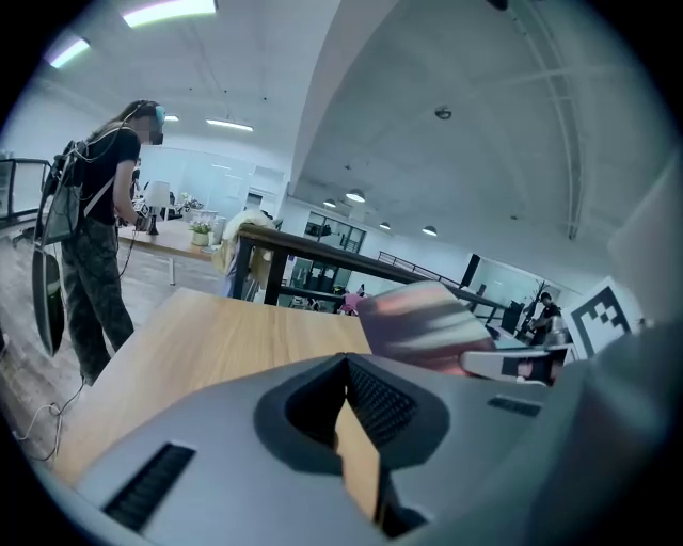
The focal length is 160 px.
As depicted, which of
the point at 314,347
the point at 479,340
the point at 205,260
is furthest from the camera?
the point at 205,260

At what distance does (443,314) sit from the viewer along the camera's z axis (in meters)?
0.20

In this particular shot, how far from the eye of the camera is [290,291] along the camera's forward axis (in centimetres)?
71.8

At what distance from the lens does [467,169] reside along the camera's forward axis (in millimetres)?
2528

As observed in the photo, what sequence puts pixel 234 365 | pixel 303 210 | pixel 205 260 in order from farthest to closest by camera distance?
pixel 303 210
pixel 205 260
pixel 234 365

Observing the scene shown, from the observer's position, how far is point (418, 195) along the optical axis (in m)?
4.65

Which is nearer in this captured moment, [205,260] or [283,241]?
[283,241]

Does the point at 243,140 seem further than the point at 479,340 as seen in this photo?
Yes

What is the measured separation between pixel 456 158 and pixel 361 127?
2047 millimetres

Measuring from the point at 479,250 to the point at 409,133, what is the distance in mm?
4634

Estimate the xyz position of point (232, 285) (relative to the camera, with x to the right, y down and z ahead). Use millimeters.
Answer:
(-483, 51, 621)

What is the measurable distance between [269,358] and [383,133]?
13.056 feet

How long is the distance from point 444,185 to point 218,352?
502.7 cm

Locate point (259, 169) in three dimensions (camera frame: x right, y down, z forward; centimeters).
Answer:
(-246.6, -313.4, 398.9)

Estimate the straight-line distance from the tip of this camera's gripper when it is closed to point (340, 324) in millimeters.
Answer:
530

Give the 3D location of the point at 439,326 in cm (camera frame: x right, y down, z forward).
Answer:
(13.1, 7.3, 19.3)

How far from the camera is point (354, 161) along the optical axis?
4.05 meters

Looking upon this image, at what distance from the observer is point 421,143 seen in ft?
8.20

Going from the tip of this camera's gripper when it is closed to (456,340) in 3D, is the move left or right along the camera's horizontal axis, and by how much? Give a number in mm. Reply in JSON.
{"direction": "right", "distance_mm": 140}

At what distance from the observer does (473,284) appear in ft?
15.91

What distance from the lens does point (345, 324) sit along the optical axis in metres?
0.63

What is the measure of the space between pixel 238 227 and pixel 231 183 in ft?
15.85

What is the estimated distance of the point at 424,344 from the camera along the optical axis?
184 mm

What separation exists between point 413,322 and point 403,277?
2.358 feet

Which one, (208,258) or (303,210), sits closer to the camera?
(208,258)

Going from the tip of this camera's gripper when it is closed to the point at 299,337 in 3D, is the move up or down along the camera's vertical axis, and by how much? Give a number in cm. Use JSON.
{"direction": "down", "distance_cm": 14.3}

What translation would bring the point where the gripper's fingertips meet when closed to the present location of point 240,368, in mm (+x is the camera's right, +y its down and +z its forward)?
(-228, 152, 173)
